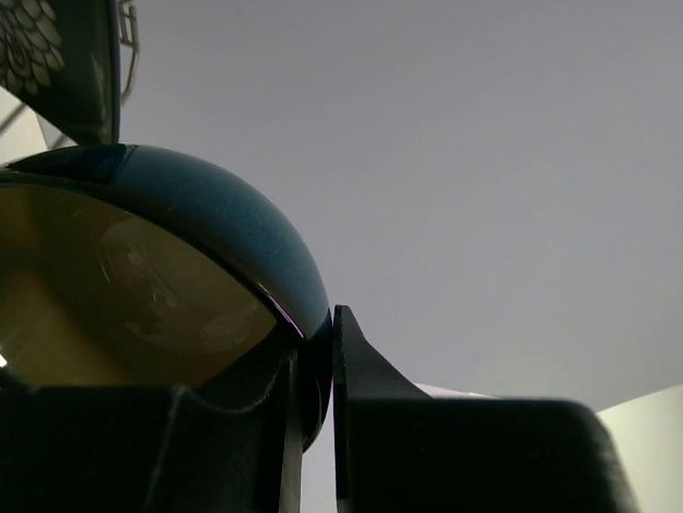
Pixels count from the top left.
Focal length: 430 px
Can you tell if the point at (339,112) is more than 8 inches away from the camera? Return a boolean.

true

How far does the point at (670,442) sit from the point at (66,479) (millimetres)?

approx 1597 millimetres

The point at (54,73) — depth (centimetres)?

Approximately 26.0 centimetres.

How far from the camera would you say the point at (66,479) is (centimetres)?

The camera is 3.0 centimetres from the point at (66,479).

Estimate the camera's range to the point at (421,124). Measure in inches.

That's 18.3 inches.

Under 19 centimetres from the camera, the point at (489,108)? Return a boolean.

false

